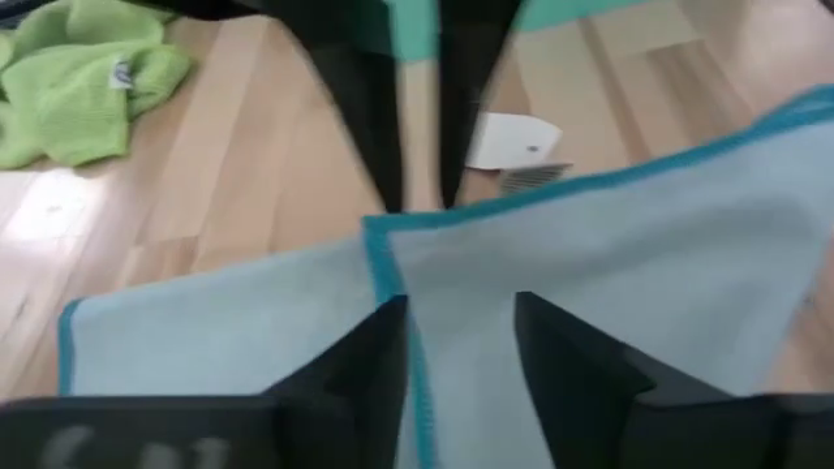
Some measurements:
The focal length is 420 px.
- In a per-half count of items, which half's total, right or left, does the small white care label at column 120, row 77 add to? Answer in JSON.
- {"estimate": "left"}
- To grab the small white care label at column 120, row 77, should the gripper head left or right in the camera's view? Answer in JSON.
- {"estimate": "left"}
